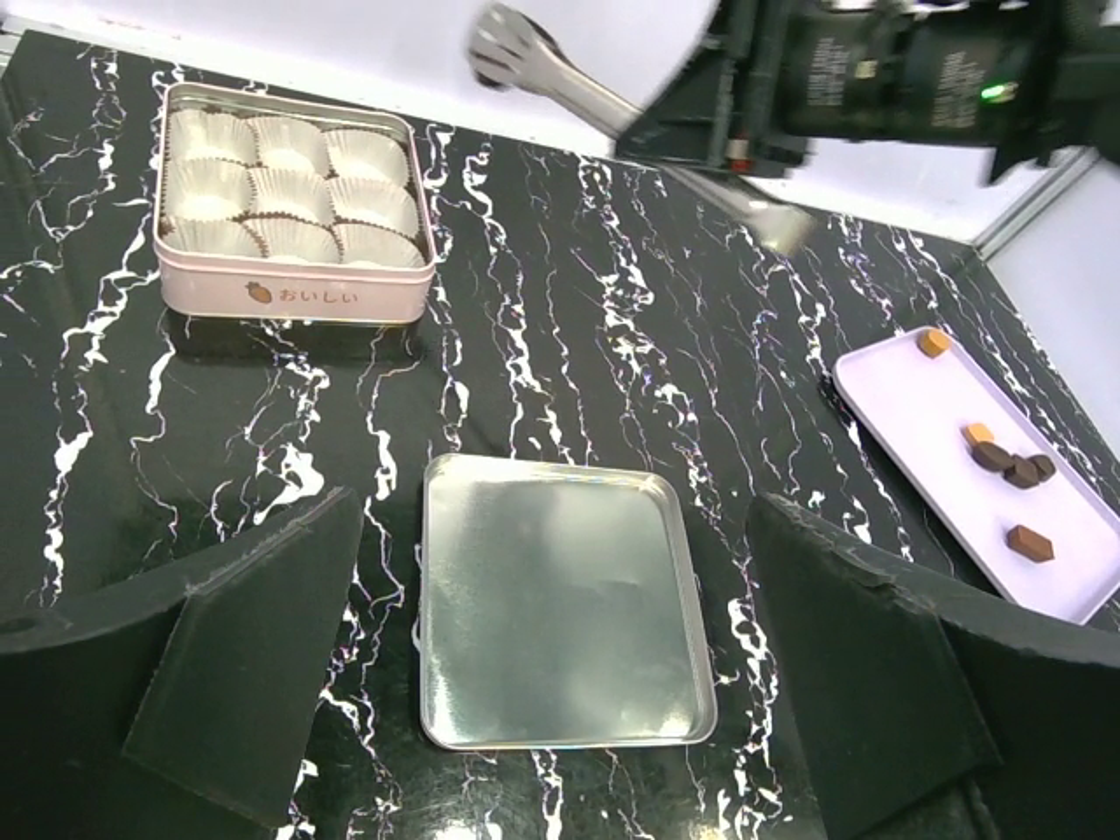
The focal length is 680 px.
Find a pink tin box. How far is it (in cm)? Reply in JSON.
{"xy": [293, 209], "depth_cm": 50.7}
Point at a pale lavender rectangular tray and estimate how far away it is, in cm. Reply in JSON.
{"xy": [916, 401], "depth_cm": 68.9}
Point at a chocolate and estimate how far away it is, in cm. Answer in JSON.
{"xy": [1028, 543], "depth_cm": 60.5}
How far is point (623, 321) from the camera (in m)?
0.609
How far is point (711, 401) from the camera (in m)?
0.591
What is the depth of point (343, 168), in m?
0.558
